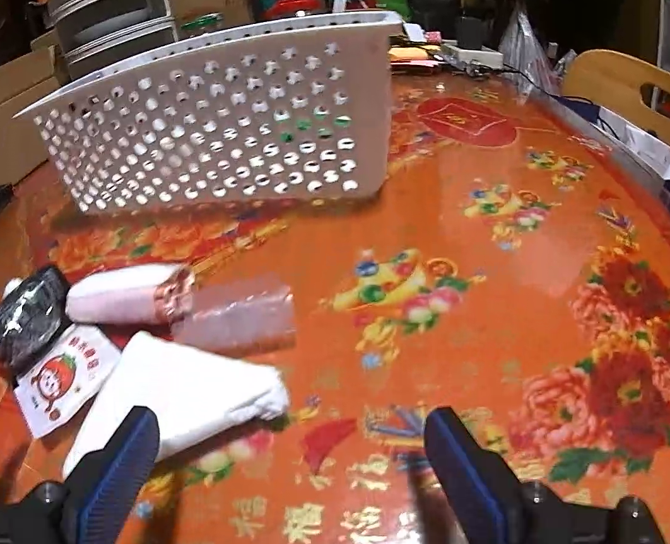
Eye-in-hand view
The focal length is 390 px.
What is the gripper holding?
nothing
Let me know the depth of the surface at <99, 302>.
181 millimetres
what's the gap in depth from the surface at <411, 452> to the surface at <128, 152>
101 millimetres
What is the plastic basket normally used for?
storing or carrying things
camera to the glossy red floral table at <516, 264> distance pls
211 millimetres
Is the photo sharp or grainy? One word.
grainy
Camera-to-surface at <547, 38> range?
708 millimetres
